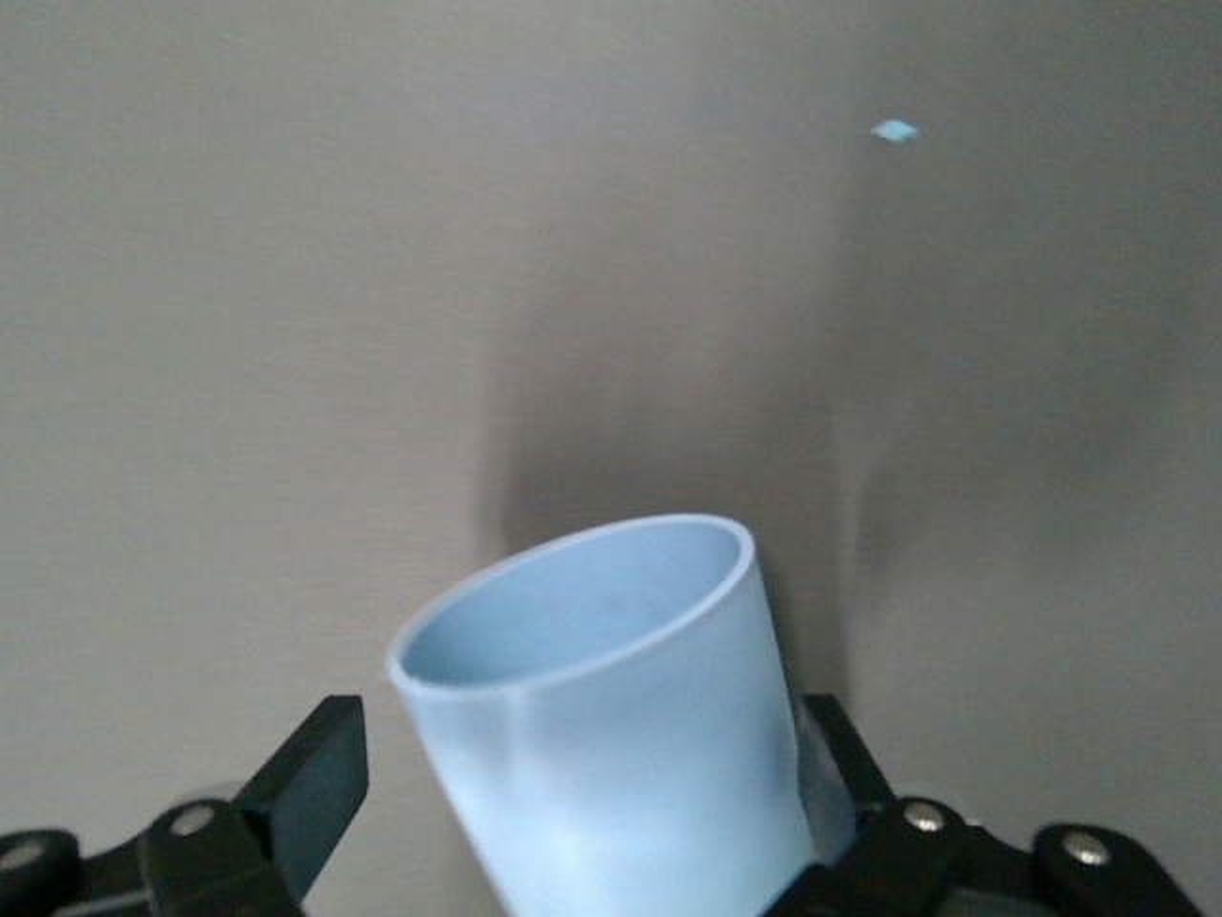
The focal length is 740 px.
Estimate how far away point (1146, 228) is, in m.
0.170
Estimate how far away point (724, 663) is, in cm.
13.6
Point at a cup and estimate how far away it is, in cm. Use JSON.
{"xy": [592, 688], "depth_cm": 12.5}
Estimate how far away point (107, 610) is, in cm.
19.9
